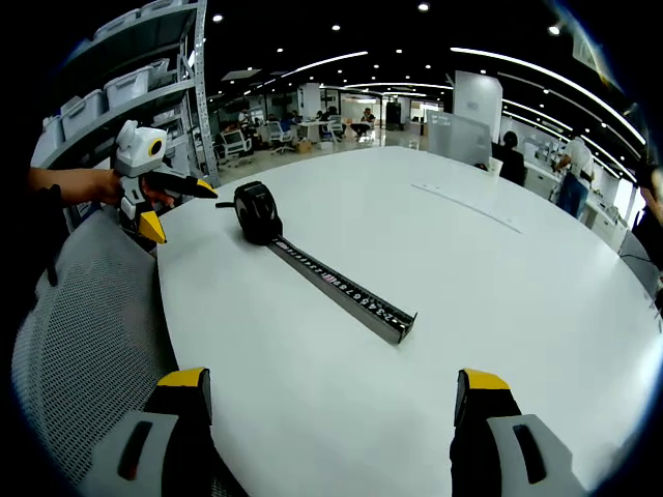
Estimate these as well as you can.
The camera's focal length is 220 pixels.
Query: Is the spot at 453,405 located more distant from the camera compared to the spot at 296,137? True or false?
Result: False.
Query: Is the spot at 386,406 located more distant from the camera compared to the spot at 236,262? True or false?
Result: False.
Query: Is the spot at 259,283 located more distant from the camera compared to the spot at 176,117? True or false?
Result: False.
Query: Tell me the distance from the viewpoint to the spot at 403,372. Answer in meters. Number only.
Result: 0.164
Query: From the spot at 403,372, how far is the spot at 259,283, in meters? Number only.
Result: 0.186
